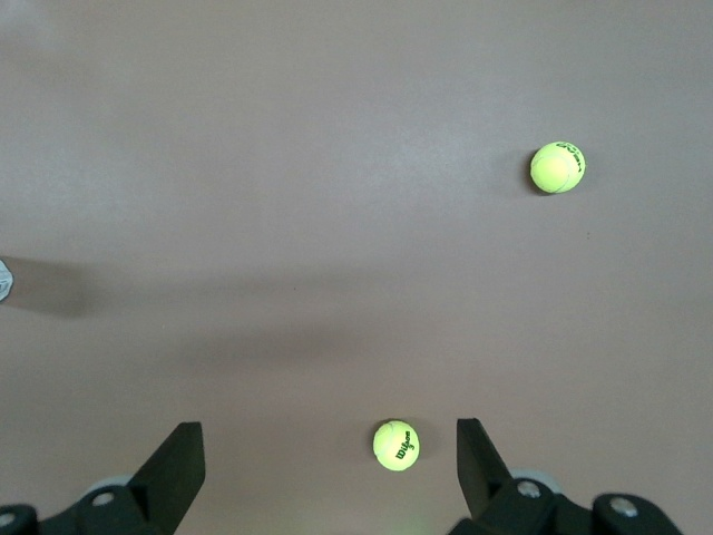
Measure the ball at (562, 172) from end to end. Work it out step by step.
Actual size: about 6.6 cm
Edges: (539, 149), (575, 185)
Size in the image = sqrt((575 - 539)^2 + (185 - 149)^2) = 51 px
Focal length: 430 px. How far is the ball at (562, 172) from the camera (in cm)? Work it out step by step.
Depth = focal length * actual size / size in the image = 430 * 6.6 / 51 = 55.6 cm
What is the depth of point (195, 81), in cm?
60.3
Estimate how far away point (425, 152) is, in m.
0.609
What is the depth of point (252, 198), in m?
0.625
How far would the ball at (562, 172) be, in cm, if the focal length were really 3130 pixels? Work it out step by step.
Depth = focal length * actual size / size in the image = 3130 * 6.6 / 51 = 405.1 cm
